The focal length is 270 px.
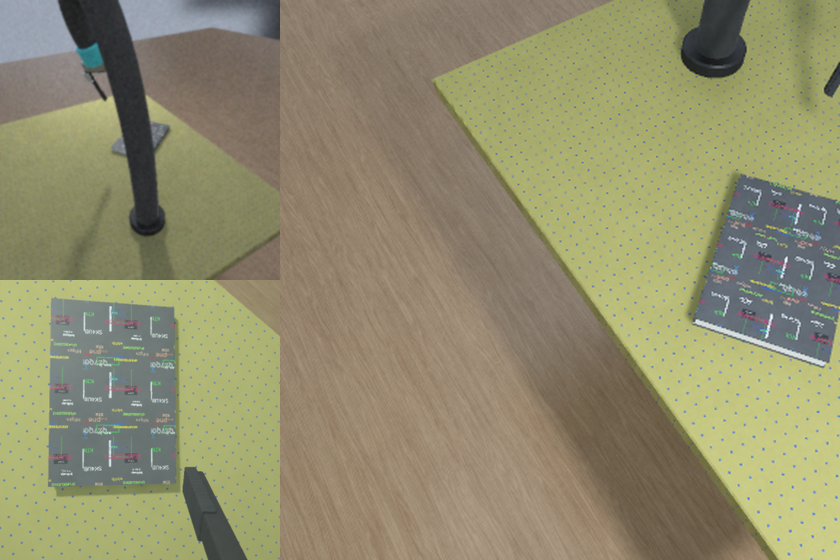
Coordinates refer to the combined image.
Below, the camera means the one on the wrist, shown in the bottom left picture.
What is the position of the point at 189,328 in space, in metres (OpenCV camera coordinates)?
(0.064, -0.118, 0.351)

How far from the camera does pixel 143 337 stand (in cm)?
32.3

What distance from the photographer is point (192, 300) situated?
355mm

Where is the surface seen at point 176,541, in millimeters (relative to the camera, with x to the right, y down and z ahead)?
(45, 149, 329)

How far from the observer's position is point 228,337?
0.360 m

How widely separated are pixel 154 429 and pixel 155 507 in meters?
0.096

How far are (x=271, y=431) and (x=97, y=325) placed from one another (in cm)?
26.0

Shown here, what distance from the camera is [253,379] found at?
0.363 m

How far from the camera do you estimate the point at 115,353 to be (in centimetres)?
31.5

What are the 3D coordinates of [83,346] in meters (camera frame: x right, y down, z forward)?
(-0.065, -0.084, 0.309)

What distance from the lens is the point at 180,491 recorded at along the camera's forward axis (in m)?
0.334

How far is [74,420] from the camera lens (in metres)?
0.302

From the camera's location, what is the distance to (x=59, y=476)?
0.295m

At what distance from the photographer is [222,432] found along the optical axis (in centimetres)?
35.0
